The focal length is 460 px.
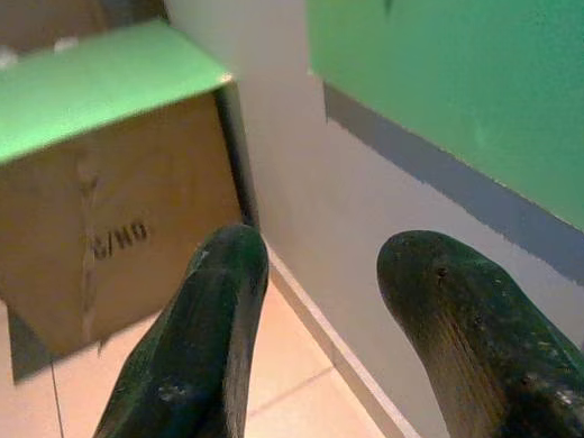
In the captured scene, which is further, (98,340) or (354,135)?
(98,340)

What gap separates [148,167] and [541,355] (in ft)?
2.746

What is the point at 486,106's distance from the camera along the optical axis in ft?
0.938

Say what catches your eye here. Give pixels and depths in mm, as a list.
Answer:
- green-topped cardboard box [80,181]: 791 mm

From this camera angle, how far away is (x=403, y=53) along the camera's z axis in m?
0.339

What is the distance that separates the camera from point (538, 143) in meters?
0.261

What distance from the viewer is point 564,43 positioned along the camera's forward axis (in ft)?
0.743

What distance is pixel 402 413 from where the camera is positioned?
2.309ft

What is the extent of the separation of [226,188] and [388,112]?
0.592m

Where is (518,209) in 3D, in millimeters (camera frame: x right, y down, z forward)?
(151, -6, 302)

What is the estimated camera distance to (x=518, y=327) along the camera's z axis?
63mm

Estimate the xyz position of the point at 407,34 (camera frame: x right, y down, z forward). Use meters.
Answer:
(0.083, -0.134, 0.328)

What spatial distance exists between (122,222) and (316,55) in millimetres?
567

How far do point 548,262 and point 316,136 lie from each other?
326 mm

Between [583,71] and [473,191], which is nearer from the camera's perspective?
[583,71]

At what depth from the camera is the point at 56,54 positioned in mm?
985

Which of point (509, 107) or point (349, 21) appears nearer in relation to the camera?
point (509, 107)

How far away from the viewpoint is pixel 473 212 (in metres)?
0.350
